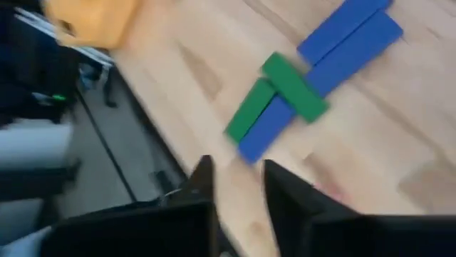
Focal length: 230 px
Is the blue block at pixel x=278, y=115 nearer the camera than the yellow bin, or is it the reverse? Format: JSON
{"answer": "blue block"}
